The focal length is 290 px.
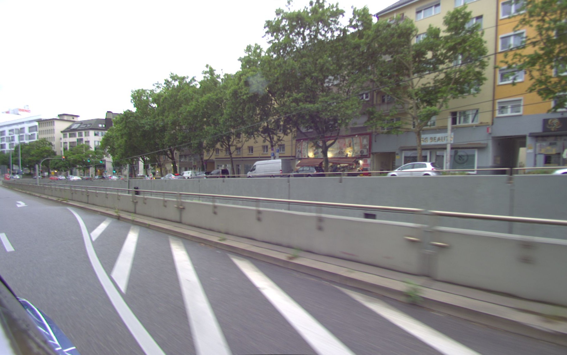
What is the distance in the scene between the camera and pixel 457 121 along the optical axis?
3225cm

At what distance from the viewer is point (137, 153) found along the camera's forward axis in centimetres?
6753

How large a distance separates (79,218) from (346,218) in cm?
1112

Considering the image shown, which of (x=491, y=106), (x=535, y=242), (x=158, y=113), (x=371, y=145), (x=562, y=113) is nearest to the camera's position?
(x=535, y=242)

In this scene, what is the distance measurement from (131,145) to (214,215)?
227 ft

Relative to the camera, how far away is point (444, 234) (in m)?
11.2

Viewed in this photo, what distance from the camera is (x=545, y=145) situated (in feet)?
77.7

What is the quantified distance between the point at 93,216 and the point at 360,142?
3038 cm

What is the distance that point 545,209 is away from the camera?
917cm

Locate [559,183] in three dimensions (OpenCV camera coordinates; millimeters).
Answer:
(8533, 195, 8962)

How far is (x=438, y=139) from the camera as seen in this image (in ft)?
96.6

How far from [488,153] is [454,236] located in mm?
20267

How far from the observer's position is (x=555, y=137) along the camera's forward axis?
76.3 feet

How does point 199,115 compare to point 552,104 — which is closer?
point 552,104

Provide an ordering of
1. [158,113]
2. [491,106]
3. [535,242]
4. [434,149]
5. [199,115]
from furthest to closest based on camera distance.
1. [158,113]
2. [199,115]
3. [434,149]
4. [491,106]
5. [535,242]

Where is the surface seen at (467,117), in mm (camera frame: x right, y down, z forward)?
(17968, -5457, 28061)

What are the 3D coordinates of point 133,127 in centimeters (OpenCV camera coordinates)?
(-2758, -904, 5588)

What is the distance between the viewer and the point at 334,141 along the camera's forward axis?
33.7 m

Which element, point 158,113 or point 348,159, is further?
point 158,113

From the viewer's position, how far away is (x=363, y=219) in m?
13.6

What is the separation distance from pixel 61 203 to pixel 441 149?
32222 mm

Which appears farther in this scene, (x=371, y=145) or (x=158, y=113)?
(x=158, y=113)

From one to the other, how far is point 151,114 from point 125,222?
181ft
